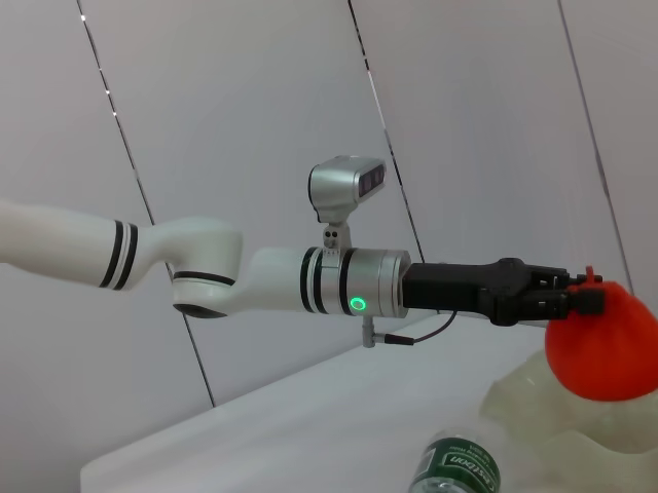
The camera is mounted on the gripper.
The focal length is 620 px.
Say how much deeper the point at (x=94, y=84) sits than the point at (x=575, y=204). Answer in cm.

My estimate is 12.8 centimetres.

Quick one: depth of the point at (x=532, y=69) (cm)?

Roughly 75.4 centimetres from the viewpoint.

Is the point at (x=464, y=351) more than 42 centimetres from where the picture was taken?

yep

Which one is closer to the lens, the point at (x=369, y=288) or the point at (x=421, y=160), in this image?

the point at (x=369, y=288)

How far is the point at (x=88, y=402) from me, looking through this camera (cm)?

Around 88.5 centimetres.

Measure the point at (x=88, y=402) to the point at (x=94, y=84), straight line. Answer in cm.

Roughly 44.8 centimetres in a straight line.

